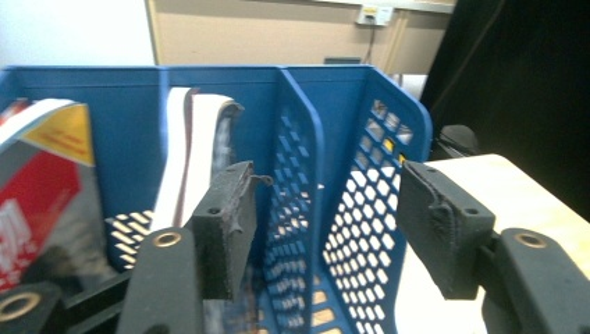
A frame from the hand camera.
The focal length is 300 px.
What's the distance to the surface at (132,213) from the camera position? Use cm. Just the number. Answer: 27.1
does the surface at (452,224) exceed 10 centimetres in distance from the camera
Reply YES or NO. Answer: NO.
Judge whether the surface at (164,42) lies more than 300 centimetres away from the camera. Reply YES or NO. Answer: NO.
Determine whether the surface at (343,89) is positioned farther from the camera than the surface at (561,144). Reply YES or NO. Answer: NO.
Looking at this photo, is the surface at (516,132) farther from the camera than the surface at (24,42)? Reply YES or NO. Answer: YES.
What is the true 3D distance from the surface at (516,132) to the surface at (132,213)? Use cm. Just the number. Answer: 169.8
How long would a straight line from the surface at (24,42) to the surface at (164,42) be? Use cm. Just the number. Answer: 48.7
